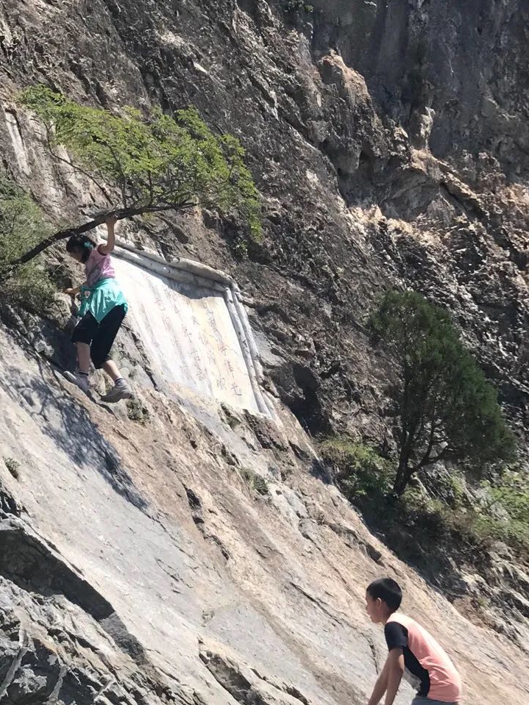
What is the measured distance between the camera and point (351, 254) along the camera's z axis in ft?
59.2

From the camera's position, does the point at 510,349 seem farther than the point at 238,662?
Yes

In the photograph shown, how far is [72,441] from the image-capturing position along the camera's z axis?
25.8ft

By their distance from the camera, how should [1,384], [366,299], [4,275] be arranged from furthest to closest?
[366,299], [4,275], [1,384]

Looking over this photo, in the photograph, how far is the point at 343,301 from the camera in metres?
17.2

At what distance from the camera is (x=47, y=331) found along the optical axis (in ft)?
30.4

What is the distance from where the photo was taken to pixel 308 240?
1716 centimetres

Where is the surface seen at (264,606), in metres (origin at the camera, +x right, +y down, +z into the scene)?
(0.00, 2.01, 8.11)

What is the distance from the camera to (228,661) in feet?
20.2

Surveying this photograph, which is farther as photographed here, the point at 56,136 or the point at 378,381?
the point at 378,381

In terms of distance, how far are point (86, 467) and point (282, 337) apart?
7.96 metres

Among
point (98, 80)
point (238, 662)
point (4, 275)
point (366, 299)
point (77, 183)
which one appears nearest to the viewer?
point (238, 662)

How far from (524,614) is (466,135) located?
11.9m

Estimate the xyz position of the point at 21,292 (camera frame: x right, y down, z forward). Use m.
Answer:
(-2.20, -0.55, 9.20)

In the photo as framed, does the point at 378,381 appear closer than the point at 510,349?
Yes

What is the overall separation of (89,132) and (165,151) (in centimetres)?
81

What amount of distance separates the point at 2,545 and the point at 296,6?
53.9ft

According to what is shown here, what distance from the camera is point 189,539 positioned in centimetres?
820

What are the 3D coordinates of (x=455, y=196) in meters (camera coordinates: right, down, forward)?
(3.99, -3.27, 21.31)

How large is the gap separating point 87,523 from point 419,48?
17.4 m

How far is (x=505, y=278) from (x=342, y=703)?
1496cm

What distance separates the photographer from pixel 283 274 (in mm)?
16295

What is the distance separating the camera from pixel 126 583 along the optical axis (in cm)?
627
